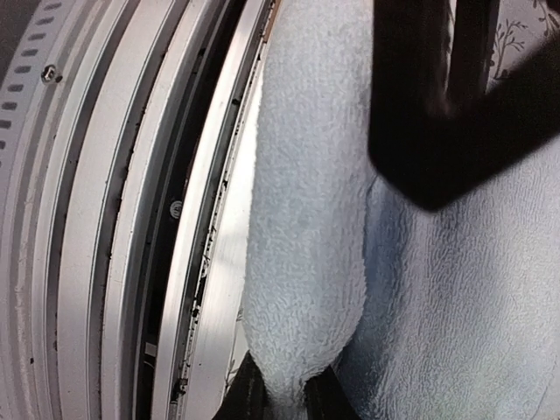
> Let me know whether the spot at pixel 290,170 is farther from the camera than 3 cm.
yes
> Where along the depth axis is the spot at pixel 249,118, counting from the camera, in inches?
Maybe 5.0 in.
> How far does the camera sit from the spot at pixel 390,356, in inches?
That's 3.9 in.
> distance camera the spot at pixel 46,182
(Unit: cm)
It's roughly 11.2 cm from the lens.
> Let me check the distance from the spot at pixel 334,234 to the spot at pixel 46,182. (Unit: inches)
Close to 5.2 in.
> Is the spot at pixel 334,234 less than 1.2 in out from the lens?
no
